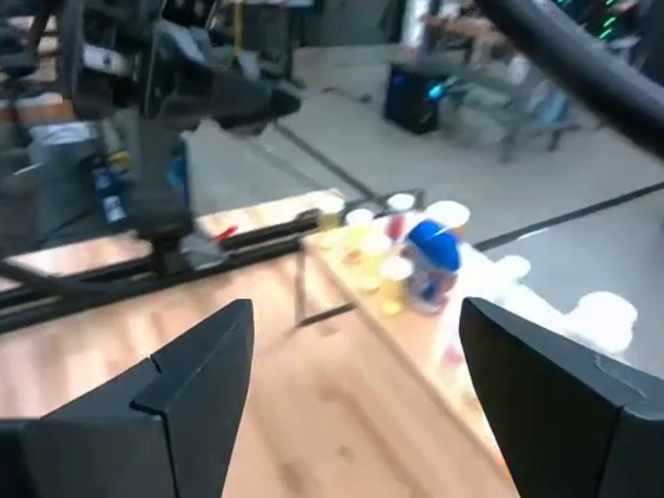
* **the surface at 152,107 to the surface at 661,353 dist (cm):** 221.3
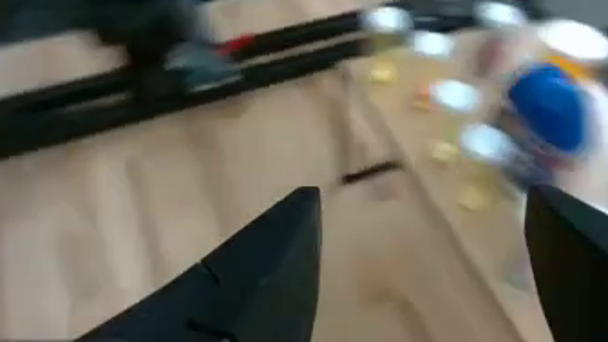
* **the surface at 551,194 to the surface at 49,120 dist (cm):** 60.7
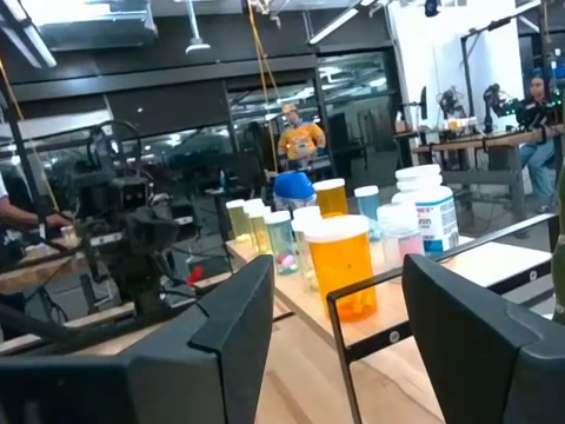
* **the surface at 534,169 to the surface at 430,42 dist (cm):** 245.1
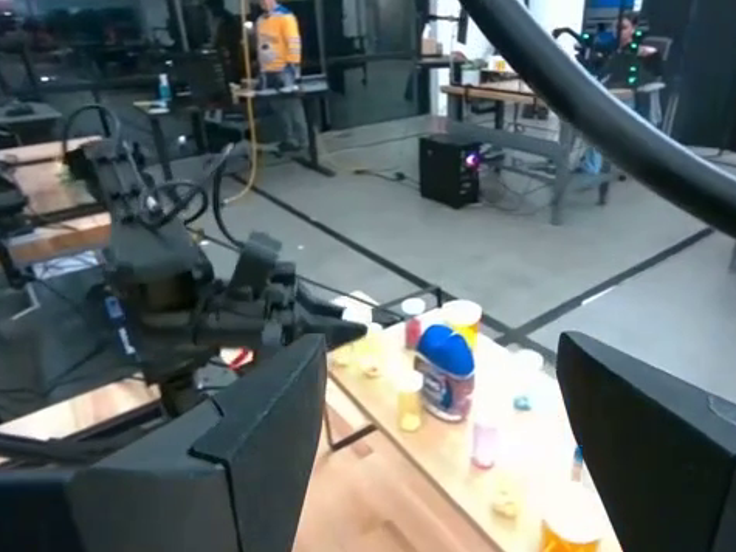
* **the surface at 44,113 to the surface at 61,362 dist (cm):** 129.0
